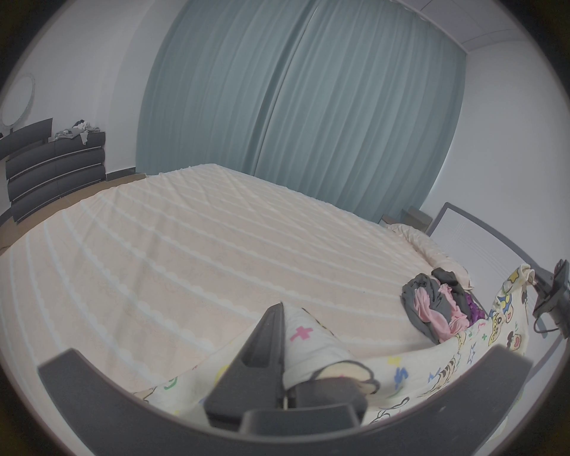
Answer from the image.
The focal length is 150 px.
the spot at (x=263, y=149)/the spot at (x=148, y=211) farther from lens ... the spot at (x=263, y=149)
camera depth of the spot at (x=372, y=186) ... 126.2 cm
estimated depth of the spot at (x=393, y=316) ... 31.5 cm
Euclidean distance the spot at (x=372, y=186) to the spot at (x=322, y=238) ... 104.9 cm
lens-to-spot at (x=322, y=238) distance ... 56.4 cm
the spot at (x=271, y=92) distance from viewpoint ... 100.8 cm
